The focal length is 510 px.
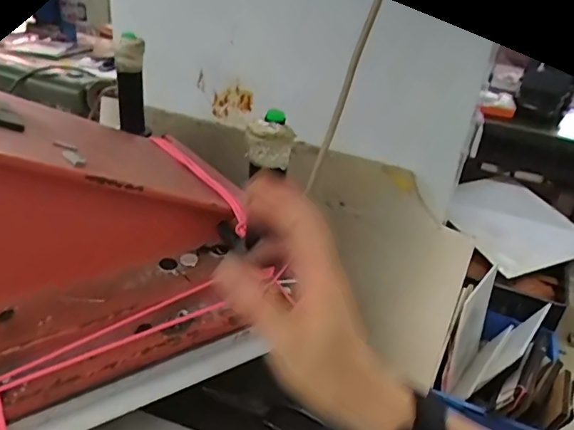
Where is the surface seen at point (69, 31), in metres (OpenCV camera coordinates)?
(-1.033, -0.872, 2.415)

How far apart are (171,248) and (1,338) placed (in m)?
0.165

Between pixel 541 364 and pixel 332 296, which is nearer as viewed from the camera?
pixel 332 296

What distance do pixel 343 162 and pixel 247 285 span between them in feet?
1.390

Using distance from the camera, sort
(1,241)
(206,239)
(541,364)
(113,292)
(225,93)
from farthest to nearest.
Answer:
(541,364) > (225,93) > (206,239) > (113,292) > (1,241)

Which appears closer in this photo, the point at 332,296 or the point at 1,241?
the point at 332,296

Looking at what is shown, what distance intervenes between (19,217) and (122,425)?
0.208 meters

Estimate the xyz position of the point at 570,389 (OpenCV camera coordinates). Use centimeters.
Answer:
(95.1, 58.4, 170.5)

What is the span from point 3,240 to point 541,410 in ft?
5.551

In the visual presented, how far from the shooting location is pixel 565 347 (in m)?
2.423

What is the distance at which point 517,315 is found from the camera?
7.304 feet

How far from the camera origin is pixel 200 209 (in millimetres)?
500

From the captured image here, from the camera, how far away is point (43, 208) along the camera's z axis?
1.356 feet

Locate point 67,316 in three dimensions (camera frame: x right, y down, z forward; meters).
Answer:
(-0.186, 0.086, 0.430)

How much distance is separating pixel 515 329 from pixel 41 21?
8.507 ft

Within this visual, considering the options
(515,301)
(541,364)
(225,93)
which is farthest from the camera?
(515,301)

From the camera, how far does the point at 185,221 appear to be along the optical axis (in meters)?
0.500

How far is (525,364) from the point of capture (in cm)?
191.5

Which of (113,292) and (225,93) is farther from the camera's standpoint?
(225,93)

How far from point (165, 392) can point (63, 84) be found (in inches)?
33.49

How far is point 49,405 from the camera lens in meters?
0.388

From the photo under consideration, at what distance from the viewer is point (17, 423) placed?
14.95 inches

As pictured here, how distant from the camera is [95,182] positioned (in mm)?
415
